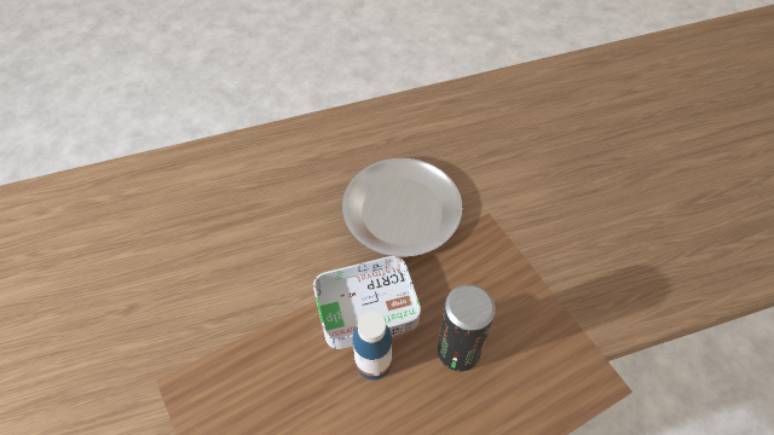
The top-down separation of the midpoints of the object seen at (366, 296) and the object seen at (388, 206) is 155 millimetres.
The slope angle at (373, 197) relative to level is 1 deg.
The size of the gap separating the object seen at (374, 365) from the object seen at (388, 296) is 5 millimetres.
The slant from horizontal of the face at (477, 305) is 0 deg.
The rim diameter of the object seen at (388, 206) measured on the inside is 164 millimetres.
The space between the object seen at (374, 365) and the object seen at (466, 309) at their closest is 57 millimetres.
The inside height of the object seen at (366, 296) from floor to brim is 26 millimetres.
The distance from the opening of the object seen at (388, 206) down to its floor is 15 millimetres.
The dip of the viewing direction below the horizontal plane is 56 deg.
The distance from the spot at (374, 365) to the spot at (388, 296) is 121 millimetres.
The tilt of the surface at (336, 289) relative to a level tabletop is 0 deg.
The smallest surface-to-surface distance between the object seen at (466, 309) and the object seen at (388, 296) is 35 millimetres.
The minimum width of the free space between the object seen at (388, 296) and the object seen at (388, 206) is 6 millimetres.
